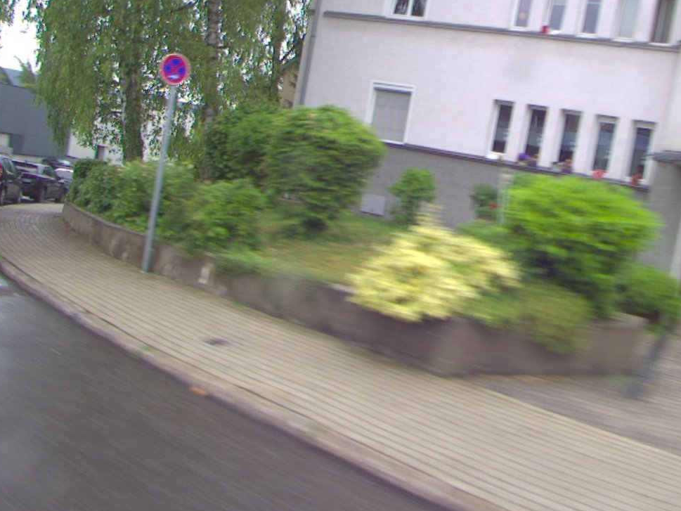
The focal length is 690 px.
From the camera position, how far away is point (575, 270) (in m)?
6.50

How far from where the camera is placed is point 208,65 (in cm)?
1675

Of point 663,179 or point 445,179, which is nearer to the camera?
point 663,179

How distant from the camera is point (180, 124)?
2103 cm

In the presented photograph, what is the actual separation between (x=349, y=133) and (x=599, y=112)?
747cm

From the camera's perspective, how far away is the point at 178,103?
18630 millimetres

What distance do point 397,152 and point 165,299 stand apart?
9.54m

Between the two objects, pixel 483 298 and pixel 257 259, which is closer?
pixel 483 298

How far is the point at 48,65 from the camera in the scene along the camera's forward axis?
17738 millimetres

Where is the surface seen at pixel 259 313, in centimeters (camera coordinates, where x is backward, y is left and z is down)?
(-812, 88, 62)

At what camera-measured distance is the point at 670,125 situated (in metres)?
13.2

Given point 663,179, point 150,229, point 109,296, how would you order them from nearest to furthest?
point 109,296
point 150,229
point 663,179

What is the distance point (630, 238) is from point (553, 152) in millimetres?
9162

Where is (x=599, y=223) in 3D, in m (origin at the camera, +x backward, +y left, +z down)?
(-6.22, -2.42, -0.28)

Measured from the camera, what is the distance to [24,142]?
57282mm

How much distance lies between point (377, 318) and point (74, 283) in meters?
4.47

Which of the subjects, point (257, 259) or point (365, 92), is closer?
point (257, 259)

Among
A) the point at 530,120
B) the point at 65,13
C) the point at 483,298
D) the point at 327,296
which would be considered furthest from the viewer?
the point at 530,120

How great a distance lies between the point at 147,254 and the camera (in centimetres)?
1055

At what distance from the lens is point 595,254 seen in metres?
6.40

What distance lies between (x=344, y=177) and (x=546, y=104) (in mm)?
7441

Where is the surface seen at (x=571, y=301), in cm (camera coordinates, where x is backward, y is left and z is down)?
(-646, -223, 44)

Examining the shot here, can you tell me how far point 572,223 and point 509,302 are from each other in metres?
0.96
